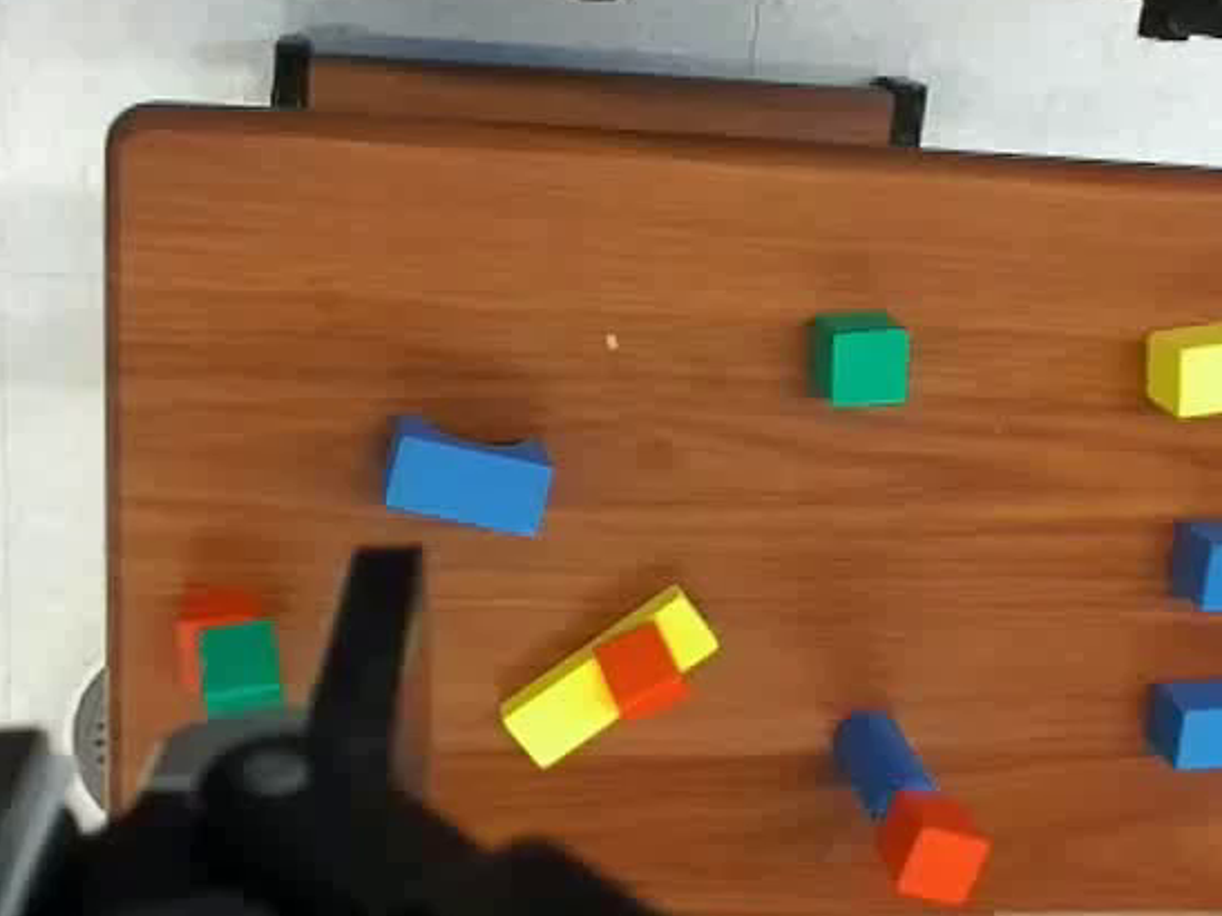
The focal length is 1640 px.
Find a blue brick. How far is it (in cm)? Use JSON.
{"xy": [476, 485], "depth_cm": 63.8}
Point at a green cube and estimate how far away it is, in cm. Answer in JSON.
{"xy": [854, 340], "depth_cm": 63.7}
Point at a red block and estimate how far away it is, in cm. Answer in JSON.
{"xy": [635, 657], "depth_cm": 67.3}
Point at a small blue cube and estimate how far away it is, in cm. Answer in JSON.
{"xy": [1220, 564], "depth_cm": 69.3}
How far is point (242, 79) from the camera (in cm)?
134.4
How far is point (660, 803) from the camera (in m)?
0.72
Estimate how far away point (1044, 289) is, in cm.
66.5
